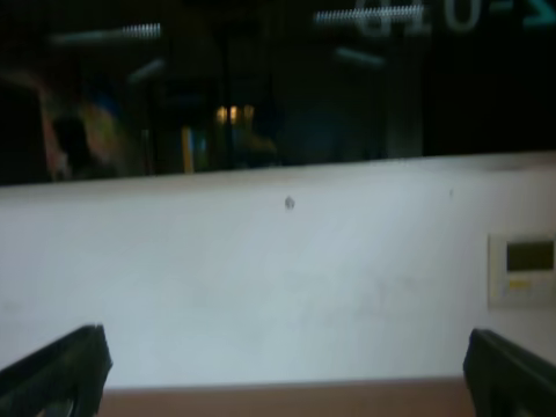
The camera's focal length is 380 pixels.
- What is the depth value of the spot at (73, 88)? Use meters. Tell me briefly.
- The depth of the spot at (73, 88) is 0.683 metres.
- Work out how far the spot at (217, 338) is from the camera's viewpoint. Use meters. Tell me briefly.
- In camera coordinates, the spot at (217, 338) has a depth of 0.691 metres.
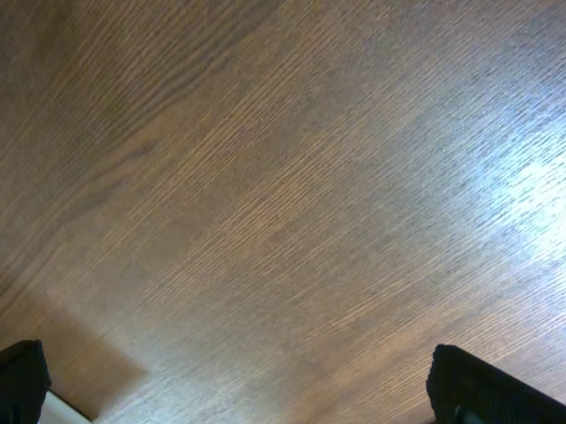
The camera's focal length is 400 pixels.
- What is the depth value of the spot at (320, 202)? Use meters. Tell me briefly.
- The depth of the spot at (320, 202) is 0.270 metres.
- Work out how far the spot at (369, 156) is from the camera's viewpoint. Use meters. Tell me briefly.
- In camera coordinates, the spot at (369, 156) has a depth of 0.258 metres.
